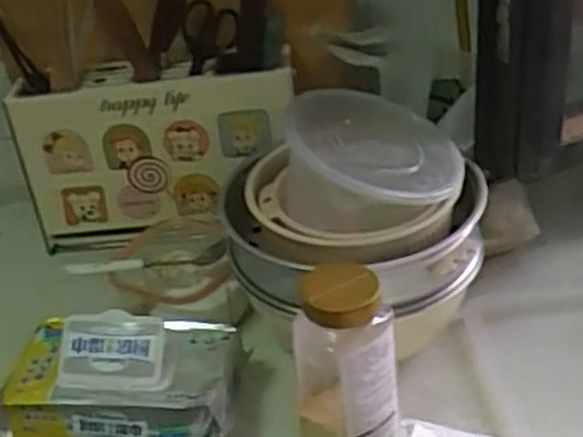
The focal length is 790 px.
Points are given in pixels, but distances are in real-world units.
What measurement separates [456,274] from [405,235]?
2.47 inches

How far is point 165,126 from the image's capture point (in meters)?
0.92

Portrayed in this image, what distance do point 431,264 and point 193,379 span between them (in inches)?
9.45

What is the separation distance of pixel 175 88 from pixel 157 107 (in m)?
0.03

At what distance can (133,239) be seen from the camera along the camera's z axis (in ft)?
3.38

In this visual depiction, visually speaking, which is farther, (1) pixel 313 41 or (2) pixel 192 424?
(1) pixel 313 41

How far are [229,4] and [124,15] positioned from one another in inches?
4.73

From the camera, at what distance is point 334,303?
615 mm

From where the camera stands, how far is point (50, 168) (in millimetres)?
956

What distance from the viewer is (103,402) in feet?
2.33

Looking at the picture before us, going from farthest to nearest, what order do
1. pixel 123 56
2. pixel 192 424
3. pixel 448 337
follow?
pixel 123 56, pixel 448 337, pixel 192 424

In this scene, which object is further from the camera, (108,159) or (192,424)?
(108,159)

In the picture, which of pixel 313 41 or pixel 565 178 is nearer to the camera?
pixel 313 41

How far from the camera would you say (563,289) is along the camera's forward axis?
0.91 meters

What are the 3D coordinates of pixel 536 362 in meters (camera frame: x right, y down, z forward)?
(0.255, 0.150, 0.840)

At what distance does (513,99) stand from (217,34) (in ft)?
1.10

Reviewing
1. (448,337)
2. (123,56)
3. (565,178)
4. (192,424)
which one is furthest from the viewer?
(565,178)

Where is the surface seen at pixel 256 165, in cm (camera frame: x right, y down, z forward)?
(-3.8, -5.8, 85.6)

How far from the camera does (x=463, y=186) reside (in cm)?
73.4

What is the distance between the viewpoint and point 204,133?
3.050ft

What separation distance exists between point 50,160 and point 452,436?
58.6 centimetres

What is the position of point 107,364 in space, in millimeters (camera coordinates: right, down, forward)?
(-171, 135, 722)

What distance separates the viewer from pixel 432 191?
710 mm
